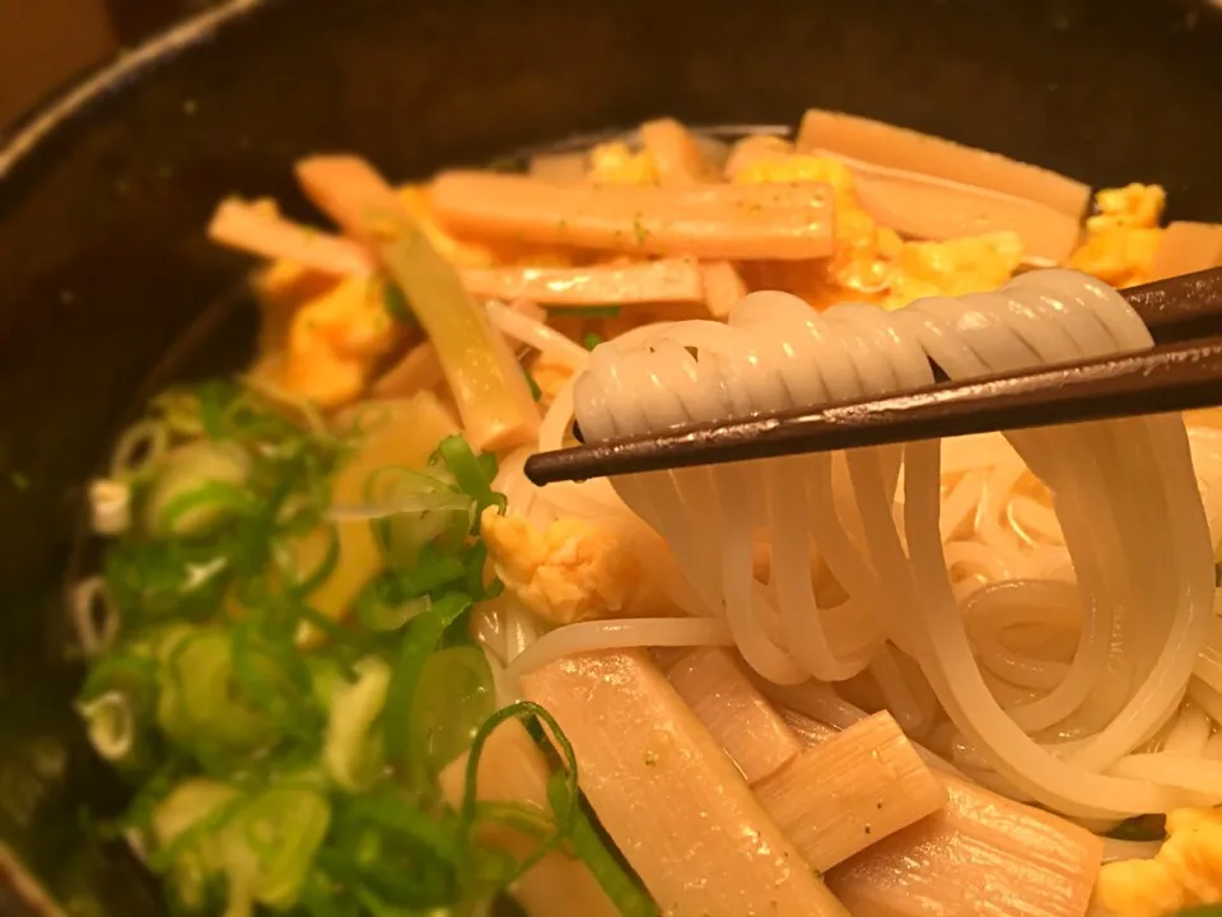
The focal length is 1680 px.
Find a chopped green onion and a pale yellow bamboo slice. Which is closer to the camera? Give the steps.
Chopped green onion: at (564, 796), depth ~ 19.0 cm
Pale yellow bamboo slice: at (940, 159), depth ~ 23.7 cm
Compare the depths: 19.0 < 23.7
Closer to the camera: chopped green onion
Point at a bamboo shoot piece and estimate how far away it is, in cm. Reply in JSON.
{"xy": [639, 214], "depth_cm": 22.6}
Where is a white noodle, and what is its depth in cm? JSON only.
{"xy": [537, 335], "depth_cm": 22.2}
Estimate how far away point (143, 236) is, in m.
0.244
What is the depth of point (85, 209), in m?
0.232
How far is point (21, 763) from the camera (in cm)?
21.2
